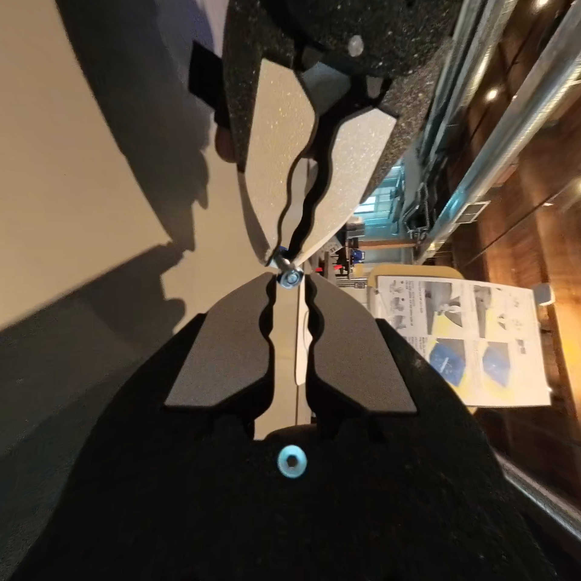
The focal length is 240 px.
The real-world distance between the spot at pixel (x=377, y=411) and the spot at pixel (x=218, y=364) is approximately 46 mm.
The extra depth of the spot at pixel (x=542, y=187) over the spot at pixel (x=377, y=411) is 3022 mm.
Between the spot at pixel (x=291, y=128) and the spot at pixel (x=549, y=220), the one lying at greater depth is the spot at pixel (x=549, y=220).
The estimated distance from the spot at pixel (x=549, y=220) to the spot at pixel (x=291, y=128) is 4344 mm.
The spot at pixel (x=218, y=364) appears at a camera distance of 73 mm.
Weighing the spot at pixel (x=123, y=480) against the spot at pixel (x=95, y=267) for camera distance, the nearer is the spot at pixel (x=123, y=480).
